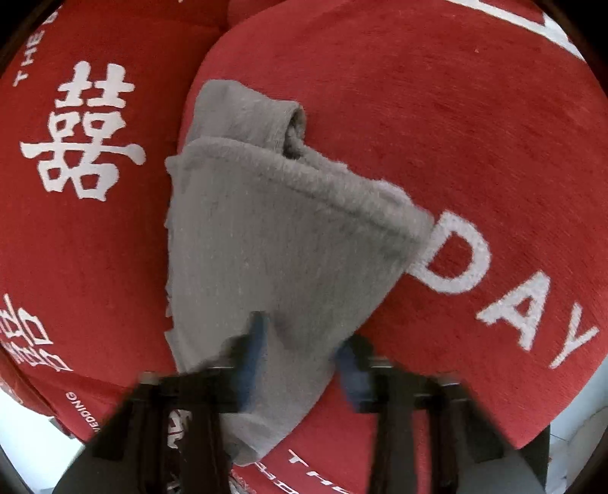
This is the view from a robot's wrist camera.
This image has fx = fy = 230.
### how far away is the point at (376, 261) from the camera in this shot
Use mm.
95 mm

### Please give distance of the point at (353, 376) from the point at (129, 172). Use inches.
13.1 in

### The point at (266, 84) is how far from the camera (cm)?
14.1 cm

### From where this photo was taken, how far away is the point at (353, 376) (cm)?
8.0 cm

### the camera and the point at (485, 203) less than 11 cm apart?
Yep

